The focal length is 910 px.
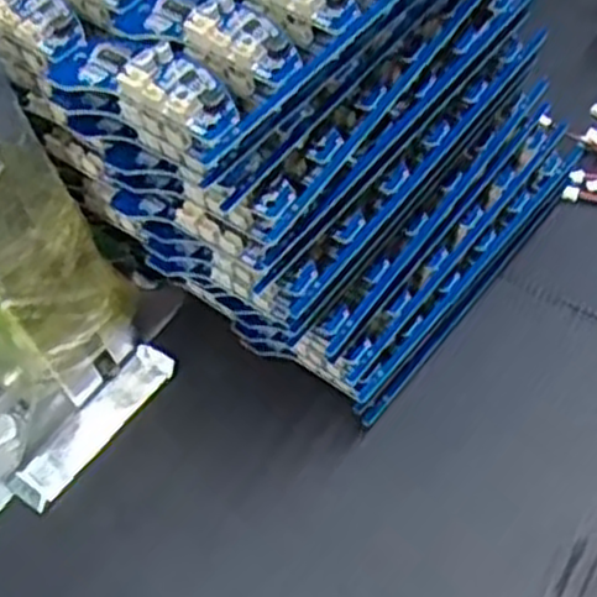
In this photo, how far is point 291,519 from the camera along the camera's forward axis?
34.6 cm

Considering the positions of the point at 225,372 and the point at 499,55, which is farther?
the point at 225,372

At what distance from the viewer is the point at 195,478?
36.7cm

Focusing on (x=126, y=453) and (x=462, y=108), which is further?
(x=126, y=453)

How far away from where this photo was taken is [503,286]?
391 mm

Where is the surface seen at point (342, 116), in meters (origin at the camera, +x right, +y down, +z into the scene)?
(0.015, -0.061, 0.303)

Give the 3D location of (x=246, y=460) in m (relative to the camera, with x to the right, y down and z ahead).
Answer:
(-0.020, 0.064, 0.365)

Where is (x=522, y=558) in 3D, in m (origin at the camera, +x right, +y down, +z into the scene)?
(0.080, 0.093, 0.321)

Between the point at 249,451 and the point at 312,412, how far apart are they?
2.9 cm

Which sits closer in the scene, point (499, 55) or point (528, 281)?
point (499, 55)

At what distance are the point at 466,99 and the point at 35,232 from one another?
6.30 inches

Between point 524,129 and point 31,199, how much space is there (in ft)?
0.662

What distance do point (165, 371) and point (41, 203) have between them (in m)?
0.102

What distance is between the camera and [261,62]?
25.7cm

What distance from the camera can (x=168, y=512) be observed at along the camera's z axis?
0.362 meters

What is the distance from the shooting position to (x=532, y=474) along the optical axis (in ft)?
1.115

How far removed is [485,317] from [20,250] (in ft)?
0.609

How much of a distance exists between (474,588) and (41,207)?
19.8 cm

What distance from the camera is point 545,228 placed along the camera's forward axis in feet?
1.332

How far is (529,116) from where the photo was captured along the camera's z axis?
382 millimetres

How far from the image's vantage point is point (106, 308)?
0.365 meters
